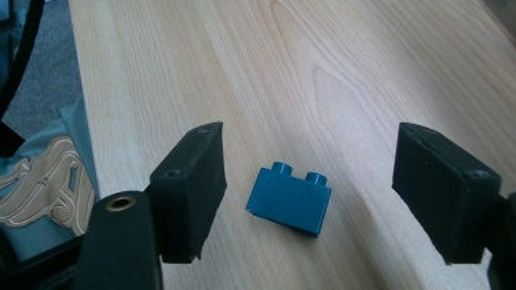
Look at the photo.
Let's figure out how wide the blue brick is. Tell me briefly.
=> Around 2.0 cm, I'd say.
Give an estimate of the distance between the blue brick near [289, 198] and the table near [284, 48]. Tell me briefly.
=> My estimate is 9.1 cm.
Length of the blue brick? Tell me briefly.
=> 3.1 cm or so.
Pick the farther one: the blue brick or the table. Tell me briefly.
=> The table is further away.
